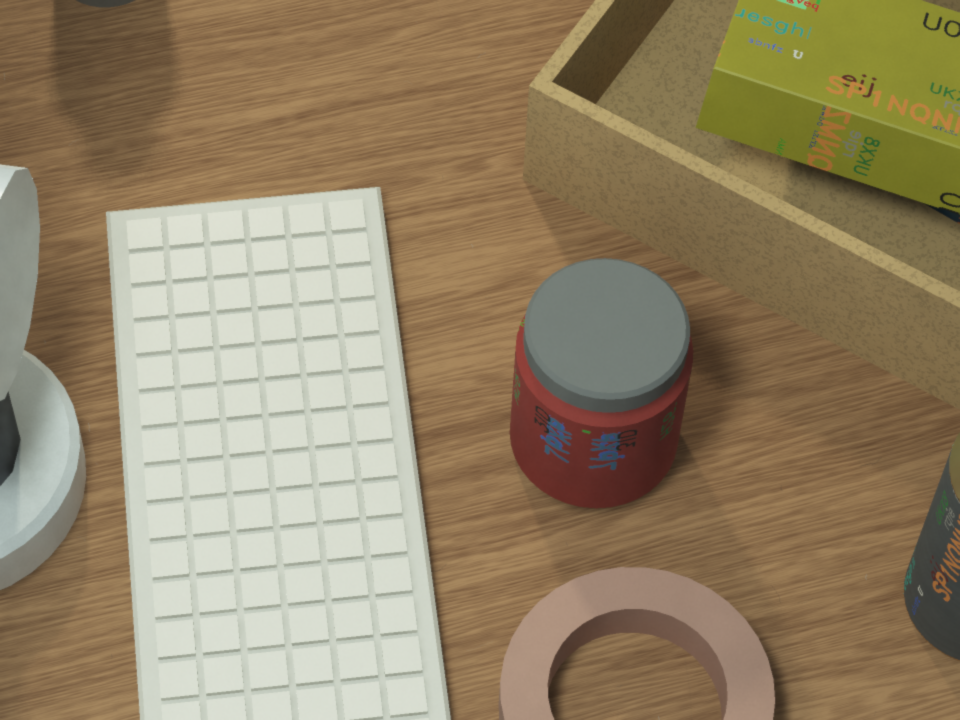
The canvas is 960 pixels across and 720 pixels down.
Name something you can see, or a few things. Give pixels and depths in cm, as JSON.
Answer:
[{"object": "jar", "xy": [600, 383], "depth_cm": 109.7}]

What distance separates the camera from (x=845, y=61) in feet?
3.914

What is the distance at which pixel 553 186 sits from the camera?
4.133 ft

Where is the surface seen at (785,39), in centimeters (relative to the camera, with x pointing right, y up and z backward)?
(13.9, 14.6, -119.6)

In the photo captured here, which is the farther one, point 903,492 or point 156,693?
point 903,492

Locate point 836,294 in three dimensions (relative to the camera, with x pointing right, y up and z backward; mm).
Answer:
(162, 30, -1195)

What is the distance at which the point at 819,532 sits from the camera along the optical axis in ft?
3.857

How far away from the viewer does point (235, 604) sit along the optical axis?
3.712ft

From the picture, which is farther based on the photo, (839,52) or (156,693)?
(839,52)

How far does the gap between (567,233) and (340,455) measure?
0.169 m

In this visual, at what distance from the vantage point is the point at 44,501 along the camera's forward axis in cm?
113.5

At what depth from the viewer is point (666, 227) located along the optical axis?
48.50 inches

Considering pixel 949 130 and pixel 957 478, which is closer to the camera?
pixel 957 478

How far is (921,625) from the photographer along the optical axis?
114.1cm

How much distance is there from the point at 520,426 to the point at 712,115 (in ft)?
0.563

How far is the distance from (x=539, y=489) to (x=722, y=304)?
133 mm

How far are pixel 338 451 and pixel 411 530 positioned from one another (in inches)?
1.97

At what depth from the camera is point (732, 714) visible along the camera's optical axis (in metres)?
1.103
